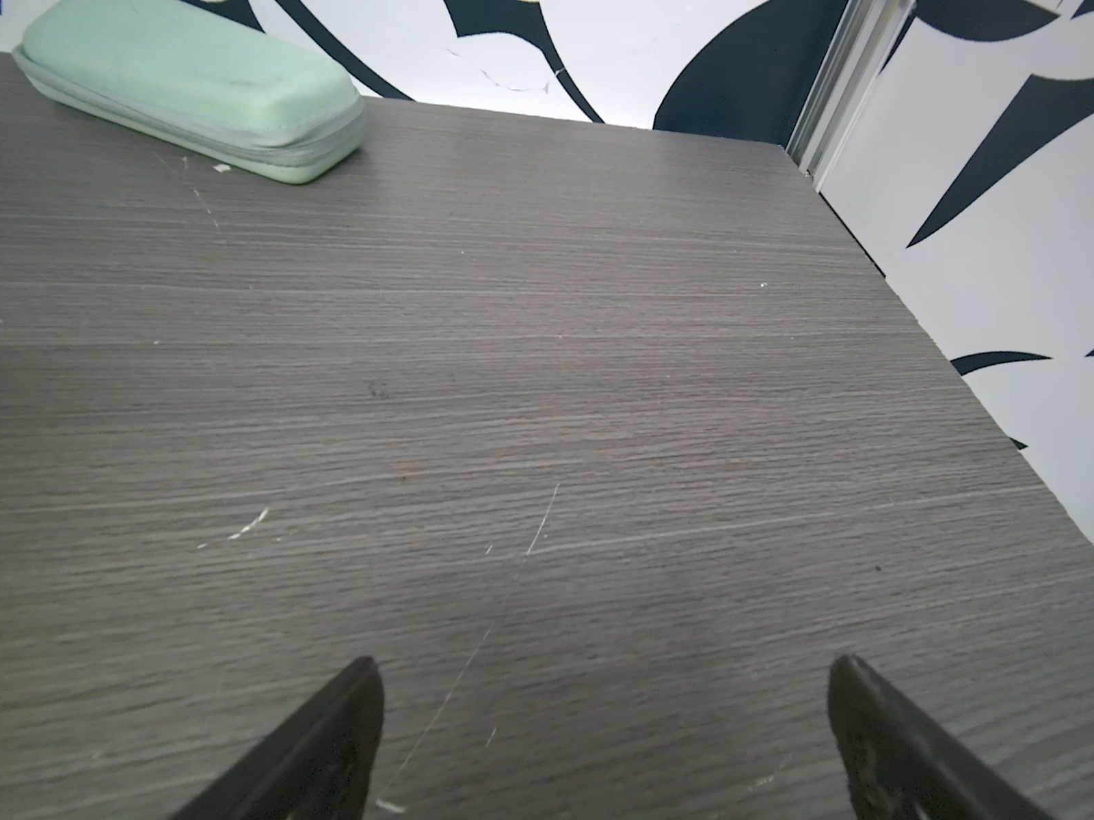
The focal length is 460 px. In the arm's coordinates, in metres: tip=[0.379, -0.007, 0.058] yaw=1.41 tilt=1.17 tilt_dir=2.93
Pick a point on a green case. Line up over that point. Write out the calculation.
Green case: pixel (152, 63)
Spot straight below the gripper: (590, 712)
Gap right in the picture ≈ -0.224 m
Gap up in the picture ≈ 0.244 m
Picture right, in the arm's axes = (cos(yaw), sin(yaw)) = (cos(1.41), sin(1.41)) = (0.160, 0.987)
Picture up, in the arm's axes = (-sin(yaw), cos(yaw)) = (-0.987, 0.160)
Move = gap right * picture right + gap up * picture up = -0.224 * (0.160, 0.987) + 0.244 * (-0.987, 0.160) = (-0.277, -0.182) m
Target = tip + move = (0.379, -0.007) + (-0.277, -0.182) = (0.102, -0.189) m
Length of the move = sqrt((-0.277)^2 + (-0.182)^2) = 0.331 m
Lined up already (within 0.02 m)? 0.331 >= 0.02, so no
